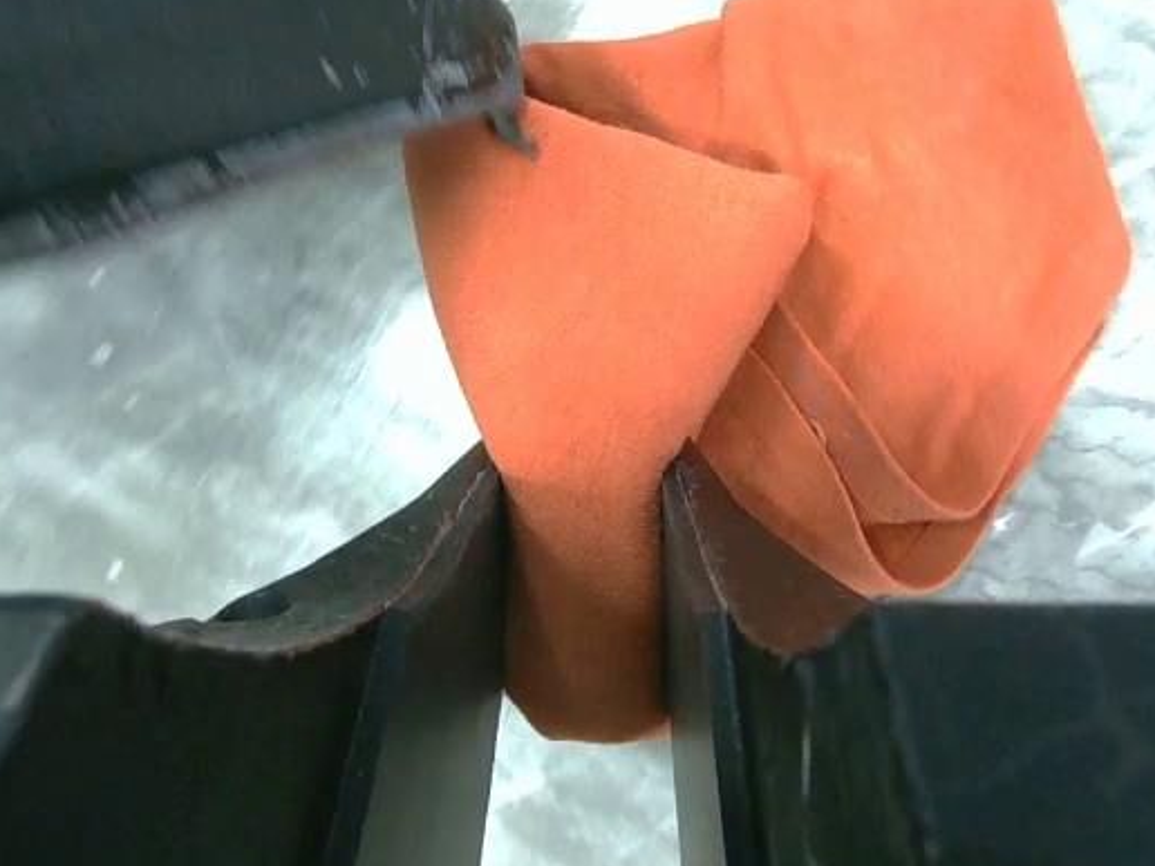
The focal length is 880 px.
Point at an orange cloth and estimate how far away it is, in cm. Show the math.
Location: (809, 236)
Edge pixels: (481, 431), (1116, 206)
Apparent size = √((1116 - 481)² + (431 - 206)²) = 674 px
True size ≈ 10.7 cm
Depth = focal length × true size / apparent size = 880 × 10.7 / 674 = 14.0 cm
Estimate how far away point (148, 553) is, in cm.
17.8
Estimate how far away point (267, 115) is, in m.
0.086
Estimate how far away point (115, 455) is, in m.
0.177
